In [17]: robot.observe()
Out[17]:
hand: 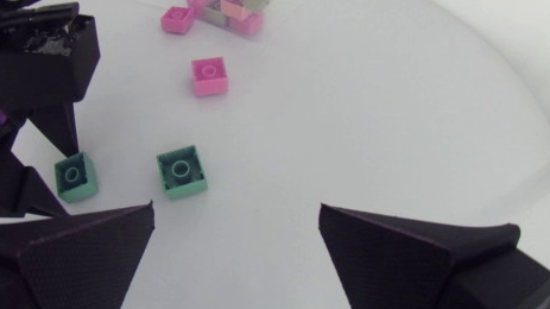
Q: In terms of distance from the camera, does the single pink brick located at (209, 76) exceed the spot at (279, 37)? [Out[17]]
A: No
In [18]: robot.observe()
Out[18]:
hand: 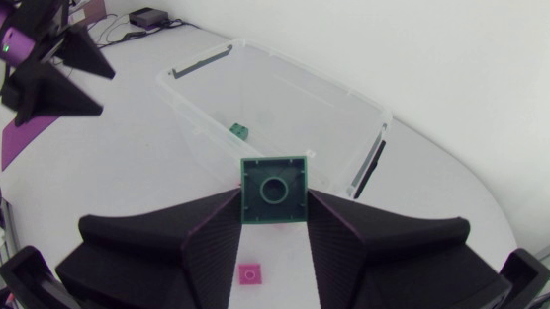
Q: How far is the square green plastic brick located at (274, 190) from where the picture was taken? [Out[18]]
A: 10.8 centimeters
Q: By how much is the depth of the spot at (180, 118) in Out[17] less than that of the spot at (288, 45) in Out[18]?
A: 37.6 centimeters
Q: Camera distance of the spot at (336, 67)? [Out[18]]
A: 56.9 centimeters
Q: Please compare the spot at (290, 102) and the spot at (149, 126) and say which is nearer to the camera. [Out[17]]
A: The spot at (149, 126)
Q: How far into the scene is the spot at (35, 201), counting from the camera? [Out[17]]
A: 11.5 centimeters
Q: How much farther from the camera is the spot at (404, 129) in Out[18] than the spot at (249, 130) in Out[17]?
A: 29.0 centimeters
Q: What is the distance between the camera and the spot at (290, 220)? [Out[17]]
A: 20.4 centimeters
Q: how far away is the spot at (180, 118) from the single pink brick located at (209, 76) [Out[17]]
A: 4.7 centimeters
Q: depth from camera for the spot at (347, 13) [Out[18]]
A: 44.6 centimeters
